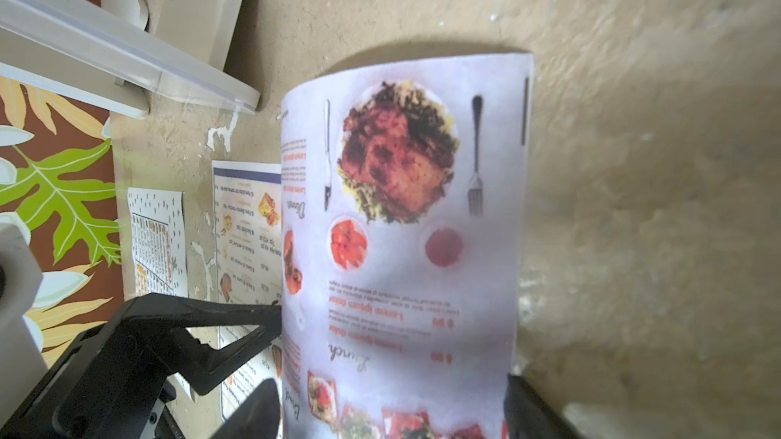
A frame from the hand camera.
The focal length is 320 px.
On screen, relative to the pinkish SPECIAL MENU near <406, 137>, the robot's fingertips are lower.
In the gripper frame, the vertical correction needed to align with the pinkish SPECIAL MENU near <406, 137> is 6 centimetres up.
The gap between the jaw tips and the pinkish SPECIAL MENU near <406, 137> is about 7 centimetres.
